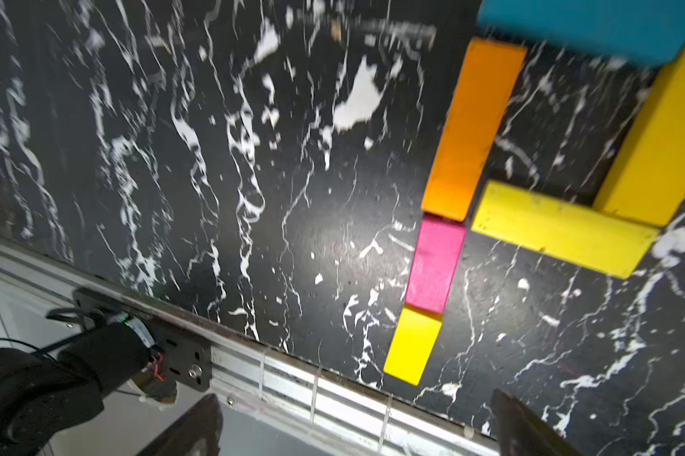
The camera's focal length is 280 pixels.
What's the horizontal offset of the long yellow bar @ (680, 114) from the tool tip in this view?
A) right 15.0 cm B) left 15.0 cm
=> A
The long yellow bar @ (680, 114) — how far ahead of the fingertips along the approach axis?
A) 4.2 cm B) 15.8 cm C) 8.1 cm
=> C
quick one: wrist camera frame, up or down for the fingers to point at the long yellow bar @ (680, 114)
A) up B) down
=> A
